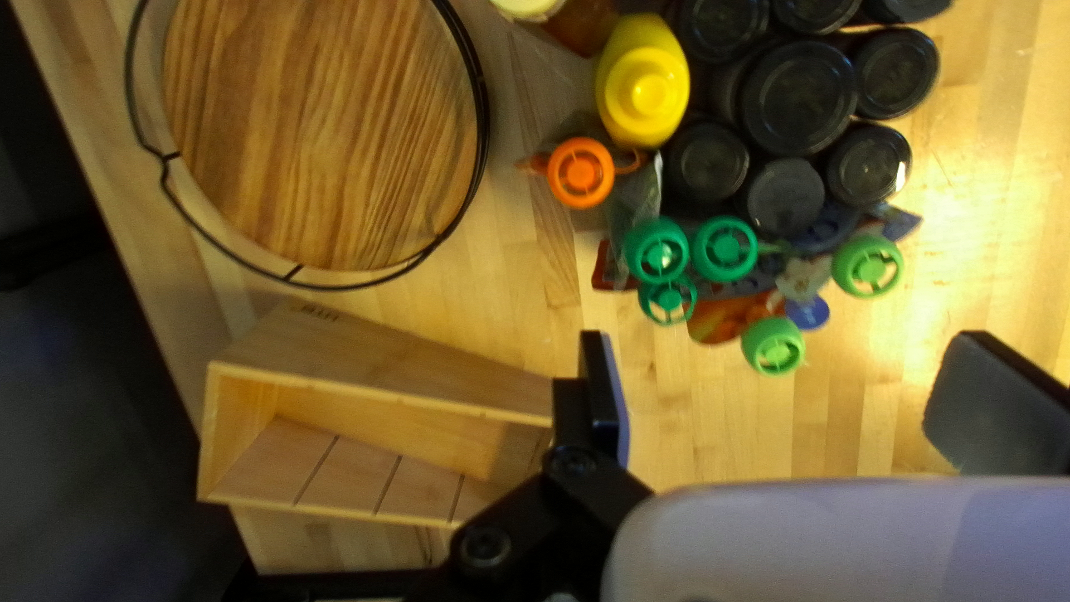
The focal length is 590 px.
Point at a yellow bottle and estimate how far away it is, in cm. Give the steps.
Pixel: (641, 74)
Edge pixels: (595, 81), (689, 81)
Size in the image = 689 - 595 = 94 px
Real size ≈ 4.6 cm
Distance from the camera = focal length * real size / size in the image = 590 * 4.6 / 94 = 28.9 cm
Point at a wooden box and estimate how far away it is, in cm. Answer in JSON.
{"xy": [373, 425], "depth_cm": 53.7}
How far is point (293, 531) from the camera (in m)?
0.612
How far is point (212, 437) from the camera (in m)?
0.421
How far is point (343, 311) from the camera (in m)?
0.503
